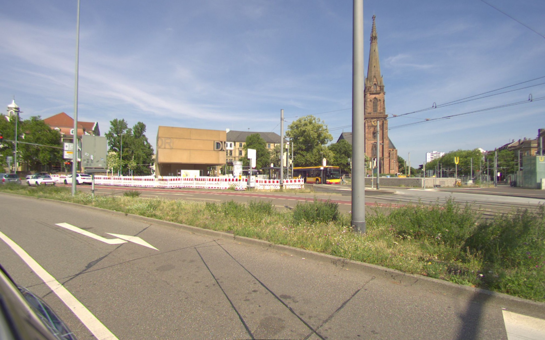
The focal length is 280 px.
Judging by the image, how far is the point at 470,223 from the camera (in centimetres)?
492

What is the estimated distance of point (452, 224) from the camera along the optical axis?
5.83m

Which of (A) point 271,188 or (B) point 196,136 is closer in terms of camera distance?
(A) point 271,188

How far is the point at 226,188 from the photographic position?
2421 cm

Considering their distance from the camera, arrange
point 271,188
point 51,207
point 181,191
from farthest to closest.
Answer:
point 271,188
point 181,191
point 51,207

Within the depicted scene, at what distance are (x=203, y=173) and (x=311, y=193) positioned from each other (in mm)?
25351

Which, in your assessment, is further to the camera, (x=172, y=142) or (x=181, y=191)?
(x=172, y=142)

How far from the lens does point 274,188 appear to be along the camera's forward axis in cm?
2818

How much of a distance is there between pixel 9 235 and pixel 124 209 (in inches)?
158

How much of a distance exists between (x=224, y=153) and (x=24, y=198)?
2549 cm

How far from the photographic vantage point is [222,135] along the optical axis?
4048cm

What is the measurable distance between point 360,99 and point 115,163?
50543 mm

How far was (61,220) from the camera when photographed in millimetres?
8631

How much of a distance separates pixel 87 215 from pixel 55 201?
542 cm

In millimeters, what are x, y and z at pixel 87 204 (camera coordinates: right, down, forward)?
(-7528, 1457, 11818)

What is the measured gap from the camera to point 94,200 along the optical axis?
1331 cm

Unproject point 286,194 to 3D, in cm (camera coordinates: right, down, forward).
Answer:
(138, 183, 2104)

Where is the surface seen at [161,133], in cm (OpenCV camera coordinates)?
(-1409, -459, 3732)

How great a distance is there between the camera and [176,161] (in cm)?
3799

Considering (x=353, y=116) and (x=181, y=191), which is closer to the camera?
(x=353, y=116)

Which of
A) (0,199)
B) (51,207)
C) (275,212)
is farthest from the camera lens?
(0,199)

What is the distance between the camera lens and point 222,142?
4056 centimetres

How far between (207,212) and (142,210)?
2.37 meters
